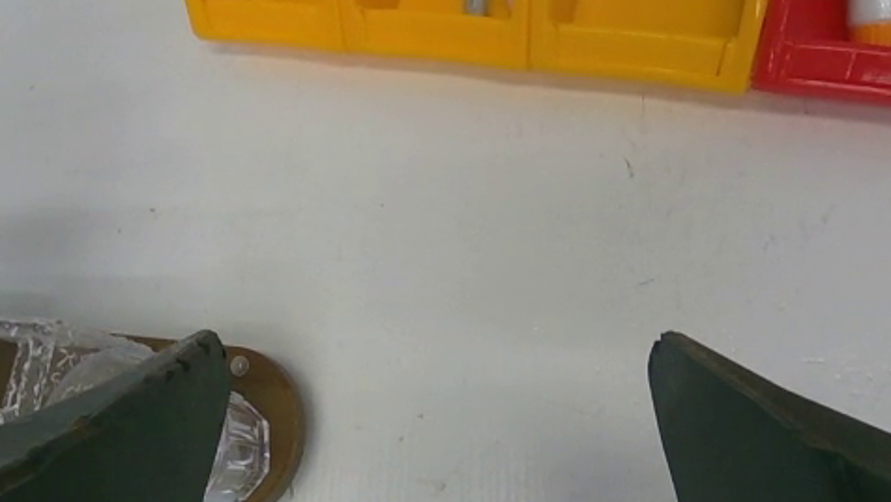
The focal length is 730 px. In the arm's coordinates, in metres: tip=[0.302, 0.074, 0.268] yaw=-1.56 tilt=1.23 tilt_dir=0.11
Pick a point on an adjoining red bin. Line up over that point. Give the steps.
Adjoining red bin: pixel (807, 59)
Spot straight below the gripper: (576, 449)
Error right in the image ~ 0.132 m
Error up in the image ~ 0.182 m
Image right, in the arm's axes = (cos(yaw), sin(yaw)) = (cos(-1.56), sin(-1.56)) = (0.011, -1.000)
Image up, in the arm's axes = (-sin(yaw), cos(yaw)) = (1.000, 0.011)
Move = error right * image right + error up * image up = 0.132 * (0.011, -1.000) + 0.182 * (1.000, 0.011) = (0.183, -0.130) m
Target = tip + move = (0.302, 0.074) + (0.183, -0.130) = (0.485, -0.056) m
Distance to move = sqrt(0.183**2 + (-0.130)**2) = 0.224 m
Lined up already (within 0.02 m)? 0.224 >= 0.02, so no
